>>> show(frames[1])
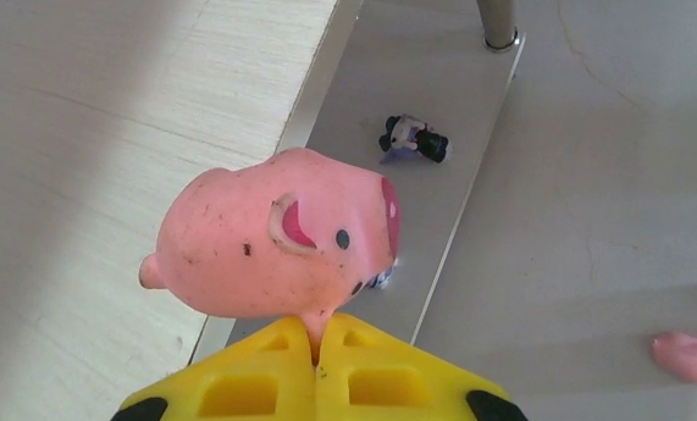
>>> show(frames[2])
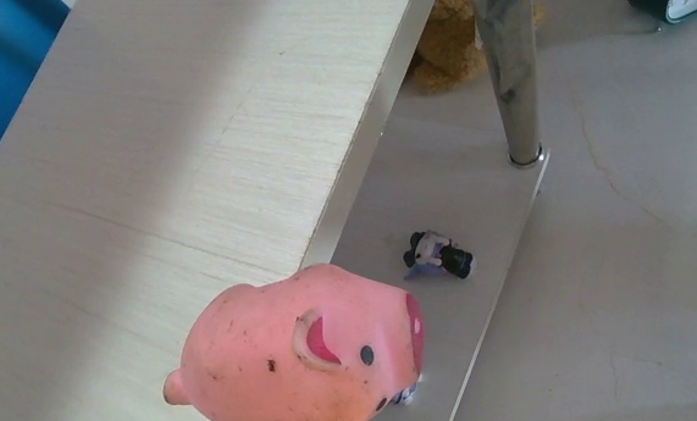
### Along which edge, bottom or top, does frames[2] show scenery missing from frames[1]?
top

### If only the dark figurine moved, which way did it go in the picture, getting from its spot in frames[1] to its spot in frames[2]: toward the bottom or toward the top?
toward the bottom

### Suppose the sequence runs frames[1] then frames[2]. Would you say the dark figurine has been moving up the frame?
no

